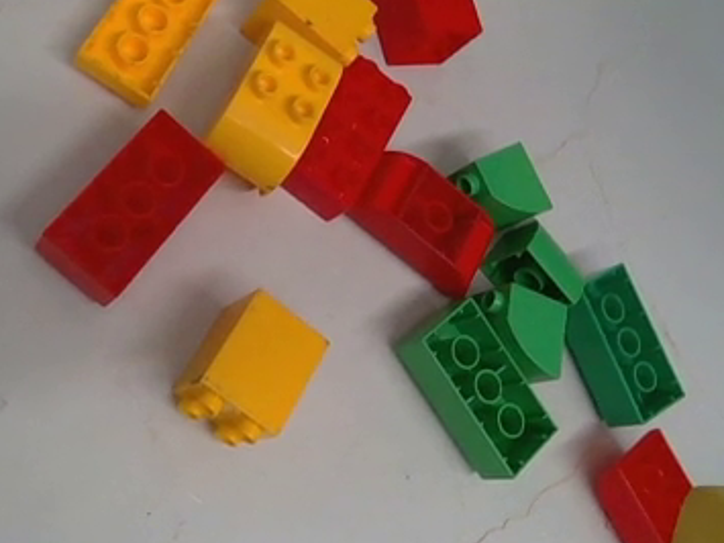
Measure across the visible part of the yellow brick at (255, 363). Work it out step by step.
Physical size ~ 5.1 cm
Edge pixels: (213, 433), (289, 310)
Size in the image = sqrt((289 - 213)**2 + (433 - 310)**2) = 145 px
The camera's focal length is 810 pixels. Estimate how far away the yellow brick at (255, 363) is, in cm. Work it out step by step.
Distance from the camera = focal length * physical size / size in the image = 810 * 5.1 / 145 = 28.5 cm
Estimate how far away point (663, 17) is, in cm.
45.3
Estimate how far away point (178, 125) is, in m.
0.282
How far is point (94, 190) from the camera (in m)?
0.264
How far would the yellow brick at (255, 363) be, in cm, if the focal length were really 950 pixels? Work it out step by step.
Distance from the camera = focal length * physical size / size in the image = 950 * 5.1 / 145 = 33.4 cm
